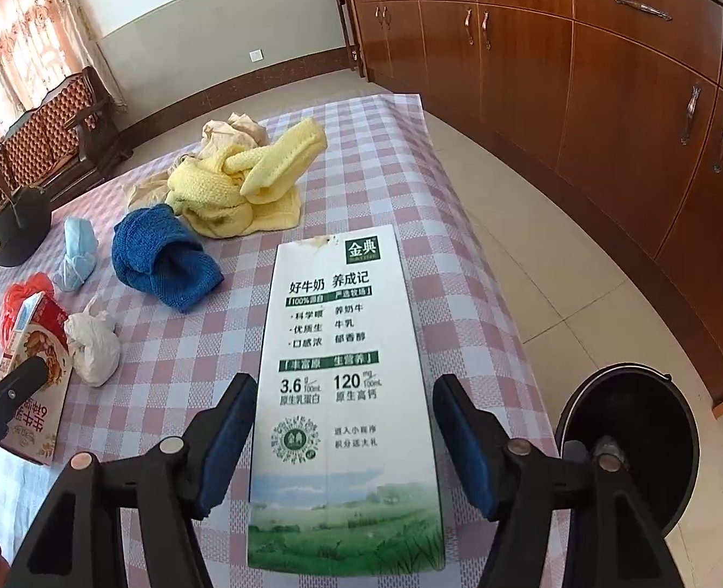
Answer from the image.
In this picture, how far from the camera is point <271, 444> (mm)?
The camera is 94 millimeters from point <271, 444>.
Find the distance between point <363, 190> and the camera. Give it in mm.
That's 223 millimeters.
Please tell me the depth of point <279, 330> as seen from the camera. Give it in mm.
Roughly 123 millimeters from the viewpoint.
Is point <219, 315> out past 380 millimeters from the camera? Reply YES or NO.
NO
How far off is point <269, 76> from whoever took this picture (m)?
Depth: 2.014 meters.
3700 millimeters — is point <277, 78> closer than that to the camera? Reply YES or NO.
YES
